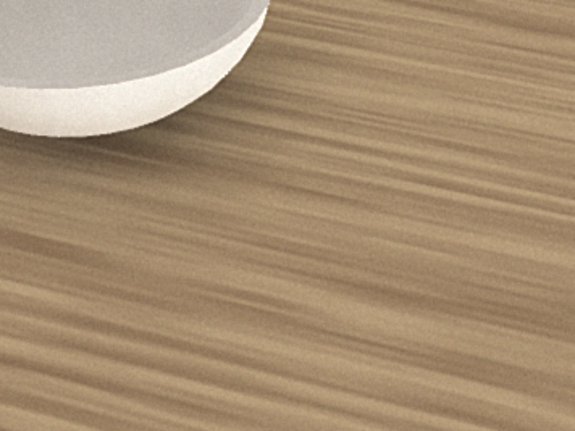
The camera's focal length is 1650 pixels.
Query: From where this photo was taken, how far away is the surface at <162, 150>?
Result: 0.327 meters
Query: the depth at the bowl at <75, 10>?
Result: 0.363 meters
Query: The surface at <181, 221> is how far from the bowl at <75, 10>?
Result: 0.076 meters
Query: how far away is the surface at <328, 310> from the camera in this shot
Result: 0.287 meters
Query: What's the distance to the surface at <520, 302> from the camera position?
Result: 0.289 meters
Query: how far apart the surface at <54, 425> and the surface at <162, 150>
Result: 0.080 meters
